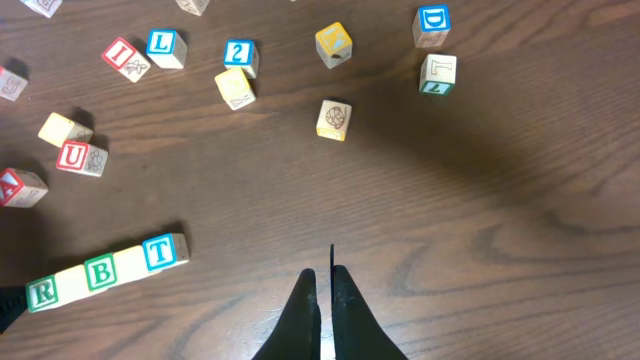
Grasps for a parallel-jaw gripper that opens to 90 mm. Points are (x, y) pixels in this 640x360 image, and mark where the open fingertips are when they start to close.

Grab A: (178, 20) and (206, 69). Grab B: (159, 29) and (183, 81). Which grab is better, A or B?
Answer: B

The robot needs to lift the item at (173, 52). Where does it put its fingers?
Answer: [[161, 77], [182, 32]]

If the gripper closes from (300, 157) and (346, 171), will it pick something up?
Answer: No

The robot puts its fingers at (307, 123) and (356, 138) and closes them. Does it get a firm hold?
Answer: Yes

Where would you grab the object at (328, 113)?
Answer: [[311, 118], [357, 130]]

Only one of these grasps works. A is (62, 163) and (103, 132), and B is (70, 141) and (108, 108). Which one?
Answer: A

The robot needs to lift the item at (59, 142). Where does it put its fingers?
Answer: [[70, 184], [96, 118]]

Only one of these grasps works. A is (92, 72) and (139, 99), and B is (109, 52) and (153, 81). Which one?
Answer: B

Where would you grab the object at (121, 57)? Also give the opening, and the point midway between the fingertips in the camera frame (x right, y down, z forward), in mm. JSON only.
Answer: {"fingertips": [[130, 88], [135, 42]], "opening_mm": 58, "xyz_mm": [-214, -132, 375]}

